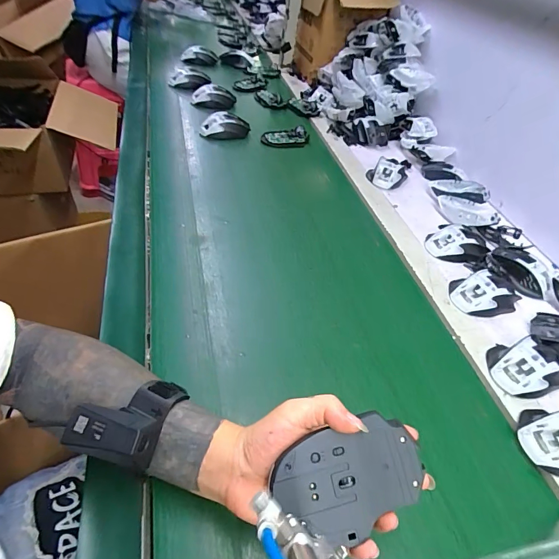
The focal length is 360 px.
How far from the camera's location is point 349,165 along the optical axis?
822 millimetres

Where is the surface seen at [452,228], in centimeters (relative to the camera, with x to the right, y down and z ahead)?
(30.5, -9.0, 63.2)

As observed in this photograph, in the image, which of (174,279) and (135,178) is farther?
(135,178)

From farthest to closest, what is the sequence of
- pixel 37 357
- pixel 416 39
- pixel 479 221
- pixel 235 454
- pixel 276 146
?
pixel 416 39, pixel 276 146, pixel 479 221, pixel 37 357, pixel 235 454

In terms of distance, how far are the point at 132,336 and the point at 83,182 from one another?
1625mm

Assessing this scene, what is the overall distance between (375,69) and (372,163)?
1.104 feet

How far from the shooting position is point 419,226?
688 millimetres

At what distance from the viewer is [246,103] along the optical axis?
988 mm

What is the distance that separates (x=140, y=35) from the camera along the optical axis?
129.2 cm

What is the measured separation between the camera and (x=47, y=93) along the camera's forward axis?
1.206 meters

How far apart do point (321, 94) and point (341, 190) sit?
1.464 feet

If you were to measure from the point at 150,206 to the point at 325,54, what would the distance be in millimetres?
879

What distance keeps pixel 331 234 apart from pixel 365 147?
35.5cm

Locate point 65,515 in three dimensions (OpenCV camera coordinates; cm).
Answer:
(-25.5, 28.2, 42.8)

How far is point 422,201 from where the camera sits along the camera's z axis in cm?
75.6

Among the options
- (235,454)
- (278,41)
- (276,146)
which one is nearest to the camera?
(235,454)

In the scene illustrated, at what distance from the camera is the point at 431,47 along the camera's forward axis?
939 mm

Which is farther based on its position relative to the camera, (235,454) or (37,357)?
(37,357)

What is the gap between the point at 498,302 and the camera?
530 mm

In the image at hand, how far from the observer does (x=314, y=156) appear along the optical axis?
843 mm

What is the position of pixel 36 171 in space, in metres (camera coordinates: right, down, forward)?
(-0.722, -0.320, 1.064)

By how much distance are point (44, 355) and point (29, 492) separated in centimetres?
24.5

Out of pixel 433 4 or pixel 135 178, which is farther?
pixel 433 4
